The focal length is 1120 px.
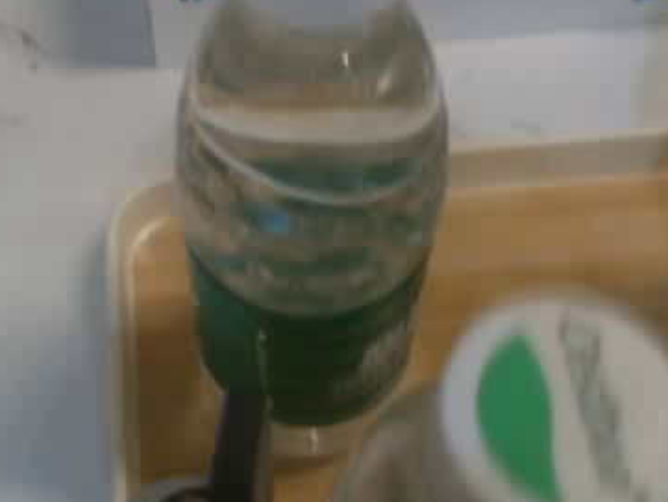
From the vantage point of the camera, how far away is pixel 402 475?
15.4 cm

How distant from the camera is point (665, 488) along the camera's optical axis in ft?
0.451

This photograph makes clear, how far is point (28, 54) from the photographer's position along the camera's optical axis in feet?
1.317

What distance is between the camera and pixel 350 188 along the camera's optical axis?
215mm

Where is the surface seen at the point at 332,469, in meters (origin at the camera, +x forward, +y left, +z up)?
(0.326, 0.001, -0.063)

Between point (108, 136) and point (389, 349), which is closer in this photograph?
point (389, 349)

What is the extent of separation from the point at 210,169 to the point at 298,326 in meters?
0.050

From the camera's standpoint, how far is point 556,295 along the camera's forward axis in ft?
1.189

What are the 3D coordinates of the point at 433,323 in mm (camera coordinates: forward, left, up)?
(354, -31, -23)

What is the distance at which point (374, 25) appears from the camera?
0.629ft

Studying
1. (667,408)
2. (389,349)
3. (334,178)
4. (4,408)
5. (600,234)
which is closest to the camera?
(667,408)

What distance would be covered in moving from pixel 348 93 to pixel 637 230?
8.02 inches

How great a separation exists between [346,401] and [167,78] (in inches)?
6.44

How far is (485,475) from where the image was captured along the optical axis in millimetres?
138

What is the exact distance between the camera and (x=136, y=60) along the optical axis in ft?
1.327

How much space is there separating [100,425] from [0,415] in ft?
0.097

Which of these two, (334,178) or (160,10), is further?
(160,10)

